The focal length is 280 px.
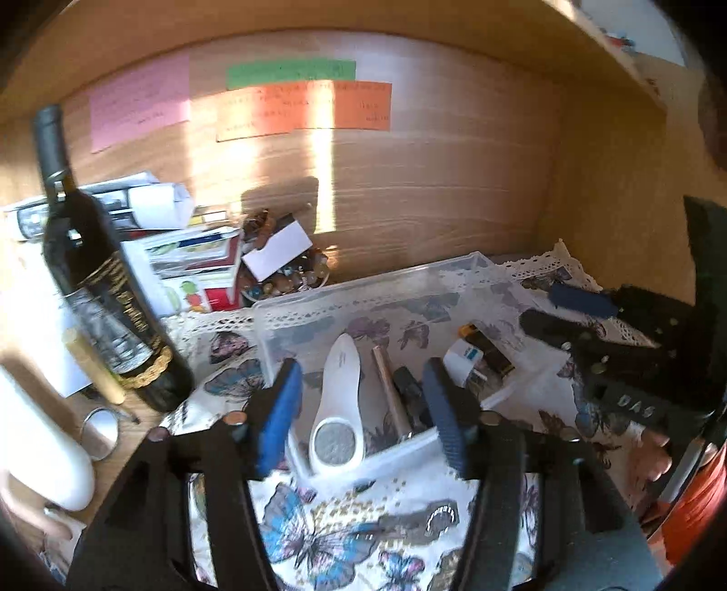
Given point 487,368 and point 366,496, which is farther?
point 487,368

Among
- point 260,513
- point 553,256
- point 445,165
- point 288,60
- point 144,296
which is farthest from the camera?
point 553,256

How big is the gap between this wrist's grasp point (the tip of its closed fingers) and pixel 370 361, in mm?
148

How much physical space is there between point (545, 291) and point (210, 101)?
0.527 m

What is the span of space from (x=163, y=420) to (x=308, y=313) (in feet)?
0.649

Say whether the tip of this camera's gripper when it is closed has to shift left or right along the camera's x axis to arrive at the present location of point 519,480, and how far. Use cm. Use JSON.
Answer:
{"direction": "right", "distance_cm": 3.8}

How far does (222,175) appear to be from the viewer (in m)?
0.278

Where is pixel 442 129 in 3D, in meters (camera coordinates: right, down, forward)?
(0.105, -0.221, 0.318)

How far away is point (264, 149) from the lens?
0.910 feet

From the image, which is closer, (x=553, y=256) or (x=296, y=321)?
(x=296, y=321)

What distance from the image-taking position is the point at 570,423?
0.668ft

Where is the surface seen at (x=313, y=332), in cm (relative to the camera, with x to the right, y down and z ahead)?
(-5.6, 4.2, 30.3)

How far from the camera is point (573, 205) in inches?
13.99

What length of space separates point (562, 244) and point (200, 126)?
0.553 metres

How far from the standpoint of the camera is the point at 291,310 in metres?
0.289

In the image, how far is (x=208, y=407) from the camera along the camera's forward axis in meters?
0.212

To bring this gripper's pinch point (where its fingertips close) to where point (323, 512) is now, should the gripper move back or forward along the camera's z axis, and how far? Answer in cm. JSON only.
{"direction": "forward", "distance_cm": 2.5}

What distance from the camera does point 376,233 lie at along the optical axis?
15.38 inches

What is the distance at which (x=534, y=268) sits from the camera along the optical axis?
0.405 m

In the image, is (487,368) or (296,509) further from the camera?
(487,368)

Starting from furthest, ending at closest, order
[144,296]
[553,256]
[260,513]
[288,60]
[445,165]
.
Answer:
[553,256], [445,165], [288,60], [144,296], [260,513]

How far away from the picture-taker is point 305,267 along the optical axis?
1.053 feet

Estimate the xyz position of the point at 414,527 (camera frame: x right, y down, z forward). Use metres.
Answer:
(0.036, 0.170, 0.148)

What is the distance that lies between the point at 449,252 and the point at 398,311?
178 millimetres

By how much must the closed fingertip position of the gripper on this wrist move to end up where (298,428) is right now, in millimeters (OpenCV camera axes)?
(-55, 78, 80)

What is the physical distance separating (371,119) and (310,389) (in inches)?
12.15

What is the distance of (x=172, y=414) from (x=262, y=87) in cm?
35.1
